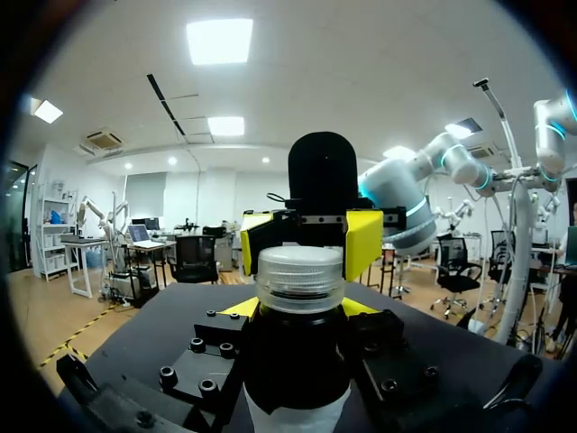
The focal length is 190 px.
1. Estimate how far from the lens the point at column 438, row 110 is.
Estimated at 153.2 centimetres.
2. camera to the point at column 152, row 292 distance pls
It's roughly 204.1 centimetres from the lens.
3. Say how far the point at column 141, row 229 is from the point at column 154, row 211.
Somewhere around 226.6 centimetres.
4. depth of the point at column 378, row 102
Its depth is about 170.4 centimetres.
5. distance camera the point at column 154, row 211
The point at column 154, row 211 sits about 351.1 centimetres away.
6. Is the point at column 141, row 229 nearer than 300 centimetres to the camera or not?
yes
